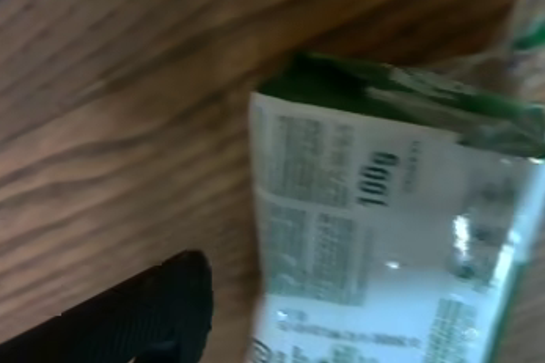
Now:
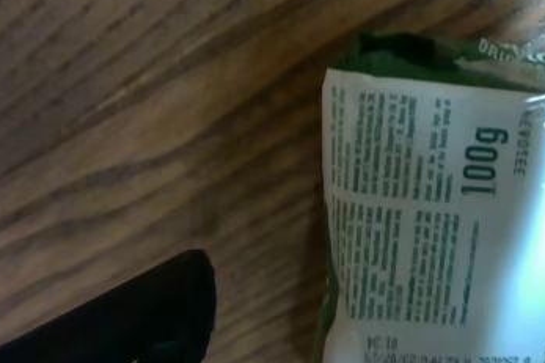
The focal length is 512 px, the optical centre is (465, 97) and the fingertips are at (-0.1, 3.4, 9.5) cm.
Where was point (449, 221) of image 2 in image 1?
[346, 224]
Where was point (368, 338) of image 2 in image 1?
[282, 310]
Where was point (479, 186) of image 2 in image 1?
[373, 198]
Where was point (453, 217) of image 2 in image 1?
[348, 221]
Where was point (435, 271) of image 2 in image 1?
[335, 262]
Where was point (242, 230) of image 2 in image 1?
[204, 203]
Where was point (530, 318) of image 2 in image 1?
[416, 307]
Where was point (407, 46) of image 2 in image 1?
[331, 70]
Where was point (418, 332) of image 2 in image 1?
[322, 309]
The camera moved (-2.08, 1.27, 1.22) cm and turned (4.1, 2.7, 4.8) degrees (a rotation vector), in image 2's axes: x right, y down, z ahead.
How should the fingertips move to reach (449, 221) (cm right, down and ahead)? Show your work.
In image 1: (346, 224)
Lens distortion: small
Without the rotation = (346, 224) rotated by (-4.1, -2.7, -4.8) degrees = (330, 276)
Disparity in x = 330 − 449 = -119 px
Pixels from centre = 330 − 465 = -135 px
Depth = (focal length × move right − pixels from centre × move ahead) ÷ disparity = (512 × (-2.08) − (-135) × 1.22) ÷ (-119) = (-1064.96 − (-164.7)) ÷ (-119) = -900.26 ÷ (-119) = 7.6 cm
Right of the camera = (x − centre x) × depth ÷ focal length = (449 − 465) × 7.6 ÷ 512 = -0.2 cm
Down from the camera = (y − centre y) × depth ÷ focal length = (221 − 97) × 7.6 ÷ 512 = 1.8 cm
From the fingertips = (right, down, depth) − fingertips = (-0.2, 1.8, 7.6) − (-0.1, 3.4, 9.5) = (-0.1, -1.6, -1.9) cm
Between the fingers? no
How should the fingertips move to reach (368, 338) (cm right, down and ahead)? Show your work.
In image 1: (282, 310)
Lens distortion: small
Without the rotation = (282, 310) rotated by (-4.1, -2.7, -4.8) degrees = (269, 375)
Disparity in x = 269 − 368 = -99 px
Pixels from centre = 269 − 465 = -196 px
Depth = (focal length × move right − pixels from centre × move ahead) ÷ disparity = (512 × (-2.08) − (-196) × 1.22) ÷ (-99) = (-1064.96 − (-239.12)) ÷ (-99) = -825.84 ÷ (-99) = 8.3 cm
Right of the camera = (x − centre x) × depth ÷ focal length = (368 − 465) × 8.3 ÷ 512 = -1.6 cm
Down from the camera = (y − centre y) × depth ÷ focal length = (338 − 97) × 8.3 ÷ 512 = 3.9 cm
From the fingertips = (right, down, depth) − fingertips = (-1.6, 3.9, 8.3) − (-0.1, 3.4, 9.5) = (-1.5, 0.5, -1.2) cm
Between the fingers? yes
